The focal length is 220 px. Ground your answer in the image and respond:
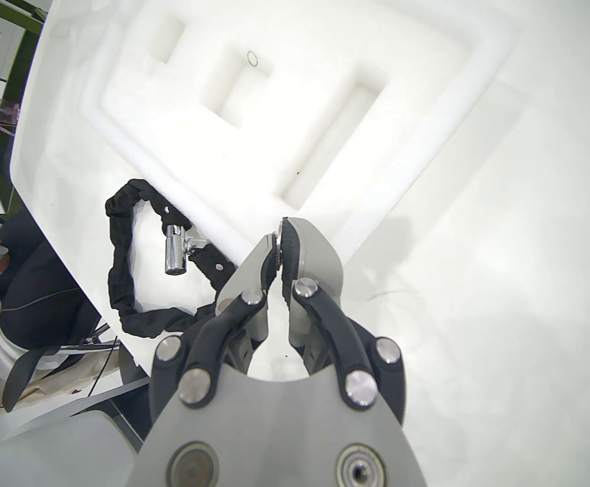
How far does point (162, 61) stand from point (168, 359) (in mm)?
237

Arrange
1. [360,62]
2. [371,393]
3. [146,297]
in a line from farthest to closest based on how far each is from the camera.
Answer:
[146,297] > [360,62] > [371,393]

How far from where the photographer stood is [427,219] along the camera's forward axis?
0.156m

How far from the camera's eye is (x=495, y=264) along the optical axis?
14.2 cm

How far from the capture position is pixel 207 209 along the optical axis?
0.609ft

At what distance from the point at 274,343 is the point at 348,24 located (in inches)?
10.50

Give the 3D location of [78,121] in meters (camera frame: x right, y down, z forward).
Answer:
(-0.294, -0.166, 0.296)

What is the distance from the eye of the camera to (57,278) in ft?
1.575

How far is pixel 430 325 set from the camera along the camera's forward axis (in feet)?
0.536

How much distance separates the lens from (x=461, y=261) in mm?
150

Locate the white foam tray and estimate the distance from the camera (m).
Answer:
(415, 92), 0.123 m

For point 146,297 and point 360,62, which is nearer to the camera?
point 360,62

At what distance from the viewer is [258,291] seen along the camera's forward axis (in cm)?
8.7

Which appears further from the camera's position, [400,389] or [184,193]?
[184,193]

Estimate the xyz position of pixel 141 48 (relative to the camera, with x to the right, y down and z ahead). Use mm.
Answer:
(-131, -175, 189)

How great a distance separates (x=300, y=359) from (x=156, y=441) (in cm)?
17.9

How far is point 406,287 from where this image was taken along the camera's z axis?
6.58 inches

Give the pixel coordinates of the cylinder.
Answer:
(176, 251)

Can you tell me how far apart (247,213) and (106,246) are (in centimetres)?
25.7
